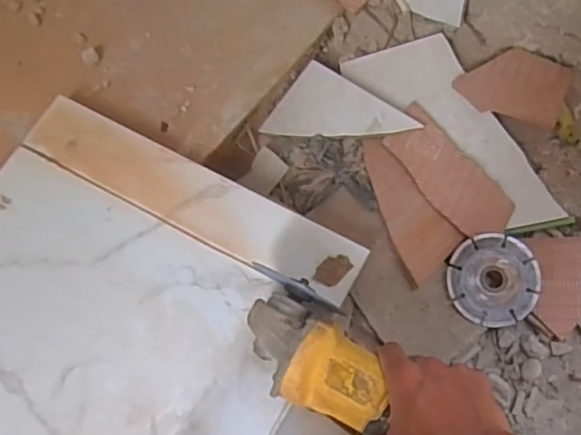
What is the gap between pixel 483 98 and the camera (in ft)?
2.073

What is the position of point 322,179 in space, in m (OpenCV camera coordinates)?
(0.040, -0.045, 0.697)

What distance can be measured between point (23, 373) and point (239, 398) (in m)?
0.215

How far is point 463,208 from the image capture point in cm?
63.5

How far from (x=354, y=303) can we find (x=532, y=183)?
0.236 metres

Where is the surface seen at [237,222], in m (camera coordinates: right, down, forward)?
(-0.053, 0.005, 0.640)

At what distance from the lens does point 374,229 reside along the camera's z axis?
25.60 inches

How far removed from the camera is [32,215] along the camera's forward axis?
2.249ft

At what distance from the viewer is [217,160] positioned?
71.1 centimetres

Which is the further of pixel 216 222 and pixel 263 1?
pixel 263 1

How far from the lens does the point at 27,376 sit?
626mm

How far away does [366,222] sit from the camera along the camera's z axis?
0.658 meters

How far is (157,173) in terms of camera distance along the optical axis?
0.675m

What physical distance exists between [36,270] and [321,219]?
29.8cm

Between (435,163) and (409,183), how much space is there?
0.037 metres

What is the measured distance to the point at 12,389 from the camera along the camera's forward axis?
0.624 meters

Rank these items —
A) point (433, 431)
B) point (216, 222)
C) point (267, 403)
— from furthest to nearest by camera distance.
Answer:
point (216, 222)
point (267, 403)
point (433, 431)

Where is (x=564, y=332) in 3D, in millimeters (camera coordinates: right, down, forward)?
(291, 122, 582)

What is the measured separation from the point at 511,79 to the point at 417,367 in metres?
0.358

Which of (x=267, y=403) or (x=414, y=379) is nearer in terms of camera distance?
(x=414, y=379)

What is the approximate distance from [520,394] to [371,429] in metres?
0.194

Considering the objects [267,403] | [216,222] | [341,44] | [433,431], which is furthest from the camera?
[341,44]

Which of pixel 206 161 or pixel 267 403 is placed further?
pixel 206 161
